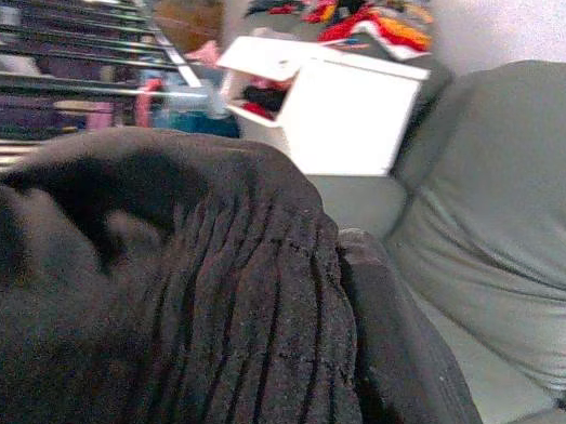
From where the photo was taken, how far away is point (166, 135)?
0.342 feet

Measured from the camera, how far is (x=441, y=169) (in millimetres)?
992

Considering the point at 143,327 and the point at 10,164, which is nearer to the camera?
the point at 143,327

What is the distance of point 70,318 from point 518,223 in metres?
0.91

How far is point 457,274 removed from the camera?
88.1 centimetres

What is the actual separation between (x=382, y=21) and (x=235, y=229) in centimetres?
139.2

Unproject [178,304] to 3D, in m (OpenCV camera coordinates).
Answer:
(-0.017, 0.015, 0.069)

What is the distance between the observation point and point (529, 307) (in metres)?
0.80

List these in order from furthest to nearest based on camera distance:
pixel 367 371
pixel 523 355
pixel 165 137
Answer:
pixel 523 355 > pixel 165 137 > pixel 367 371

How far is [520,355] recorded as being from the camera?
2.595 feet

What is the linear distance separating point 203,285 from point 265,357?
1.7cm

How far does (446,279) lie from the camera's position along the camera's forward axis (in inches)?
35.10

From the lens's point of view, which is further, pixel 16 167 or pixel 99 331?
pixel 16 167

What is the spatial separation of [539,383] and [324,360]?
890 mm

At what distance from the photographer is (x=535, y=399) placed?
0.74m

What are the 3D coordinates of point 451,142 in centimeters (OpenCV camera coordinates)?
(38.6, -15.9, 99.7)

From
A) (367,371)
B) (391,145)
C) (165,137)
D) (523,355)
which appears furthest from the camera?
(391,145)

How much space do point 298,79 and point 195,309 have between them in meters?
0.86

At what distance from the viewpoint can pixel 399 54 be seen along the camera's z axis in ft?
4.06

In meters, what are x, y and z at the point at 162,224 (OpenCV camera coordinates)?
(-0.025, 0.003, 0.091)

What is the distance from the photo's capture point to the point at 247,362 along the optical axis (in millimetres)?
61

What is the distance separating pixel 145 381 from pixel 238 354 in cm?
1.5

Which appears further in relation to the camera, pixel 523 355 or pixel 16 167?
pixel 523 355
